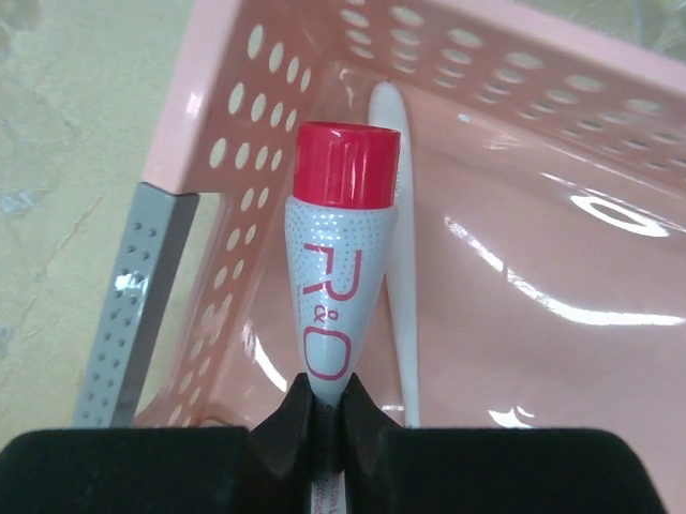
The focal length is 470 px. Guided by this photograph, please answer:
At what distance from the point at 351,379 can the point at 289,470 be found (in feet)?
0.202

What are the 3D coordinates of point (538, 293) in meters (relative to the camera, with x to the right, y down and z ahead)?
(0.078, 0.015, 0.186)

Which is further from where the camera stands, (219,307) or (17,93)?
(17,93)

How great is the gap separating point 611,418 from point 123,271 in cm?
19.3

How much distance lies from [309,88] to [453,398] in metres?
0.139

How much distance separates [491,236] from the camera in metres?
0.184

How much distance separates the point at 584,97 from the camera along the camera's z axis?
0.388ft

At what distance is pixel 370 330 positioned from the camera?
197 mm

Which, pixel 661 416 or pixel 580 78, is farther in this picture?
pixel 661 416

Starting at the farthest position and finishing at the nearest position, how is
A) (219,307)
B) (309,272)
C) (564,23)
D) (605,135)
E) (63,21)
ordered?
1. (63,21)
2. (219,307)
3. (605,135)
4. (309,272)
5. (564,23)

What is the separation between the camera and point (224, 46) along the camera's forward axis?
0.105 meters

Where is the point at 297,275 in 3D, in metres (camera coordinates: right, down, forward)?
(-0.012, 0.005, 0.120)

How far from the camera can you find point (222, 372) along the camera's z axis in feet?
0.683

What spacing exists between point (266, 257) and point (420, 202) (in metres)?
0.068

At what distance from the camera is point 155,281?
0.388 feet

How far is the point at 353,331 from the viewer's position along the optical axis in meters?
0.120

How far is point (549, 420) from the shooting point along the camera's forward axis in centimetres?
19.5

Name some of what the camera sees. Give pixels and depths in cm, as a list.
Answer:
- white toothbrush (397,277): 19.0 cm
- toothpaste (338,268): 11.4 cm
- pink basket (623,118): 12.2 cm
